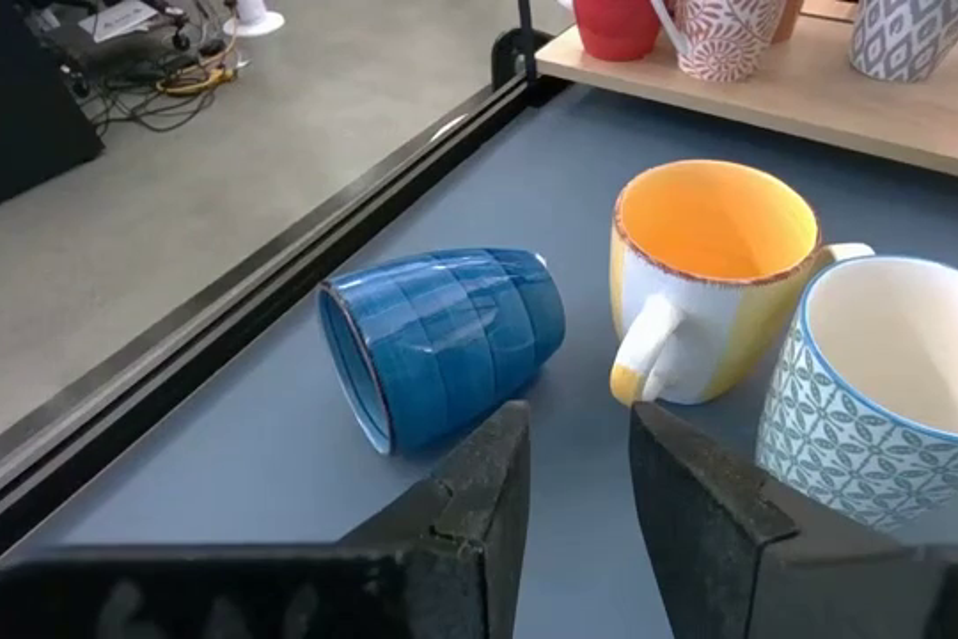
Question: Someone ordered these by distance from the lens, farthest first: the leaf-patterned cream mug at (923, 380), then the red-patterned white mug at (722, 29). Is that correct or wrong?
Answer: wrong

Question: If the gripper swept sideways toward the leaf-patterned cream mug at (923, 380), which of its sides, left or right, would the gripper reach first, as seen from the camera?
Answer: left

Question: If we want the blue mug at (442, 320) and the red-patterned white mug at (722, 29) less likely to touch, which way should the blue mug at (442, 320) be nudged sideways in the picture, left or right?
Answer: left

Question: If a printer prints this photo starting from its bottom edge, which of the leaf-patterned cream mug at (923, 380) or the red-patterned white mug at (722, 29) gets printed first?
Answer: the leaf-patterned cream mug

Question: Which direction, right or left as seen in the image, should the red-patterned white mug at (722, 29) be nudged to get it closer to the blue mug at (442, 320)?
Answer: left

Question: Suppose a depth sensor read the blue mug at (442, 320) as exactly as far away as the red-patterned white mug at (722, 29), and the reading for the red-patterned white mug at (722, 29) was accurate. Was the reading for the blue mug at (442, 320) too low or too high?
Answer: too high

